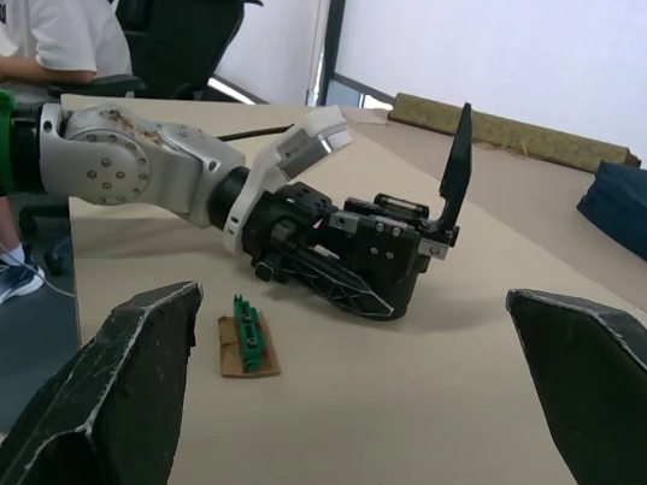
Comparing the spot at (495, 237) and the spot at (345, 282), the more distant object is the spot at (495, 237).
Measured point to point, the spot at (345, 282) and the person located at (37, 19) are 126.1 cm apart.
The z-distance from the camera to the spot at (562, 240) is 47.0 cm.
